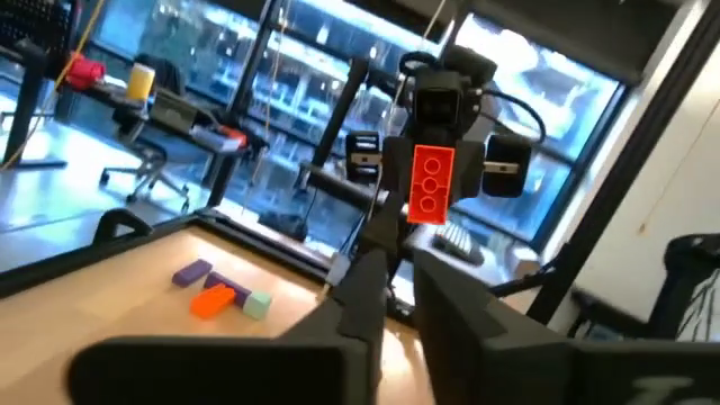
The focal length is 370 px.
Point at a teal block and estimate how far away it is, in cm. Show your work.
Position in the image: (255, 307)
Edge pixels: (251, 317), (263, 292)
Size in pixels = sqrt((263 - 251)^2 + (317 - 292)^2) = 28 px
Real size: about 4.0 cm
Distance = focal length * real size / size in pixels = 370 * 4.0 / 28 = 52.9 cm
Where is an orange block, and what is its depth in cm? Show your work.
Position in the image: (214, 299)
Edge pixels: (193, 314), (229, 288)
Size in pixels = sqrt((229 - 193)^2 + (314 - 288)^2) = 44 px
Real size: about 6.5 cm
Distance = focal length * real size / size in pixels = 370 * 6.5 / 44 = 54.7 cm
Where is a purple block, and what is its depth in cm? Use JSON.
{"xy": [198, 269], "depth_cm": 59.2}
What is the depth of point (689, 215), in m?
2.663
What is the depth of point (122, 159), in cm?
337.6
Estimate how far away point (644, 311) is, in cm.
283.2
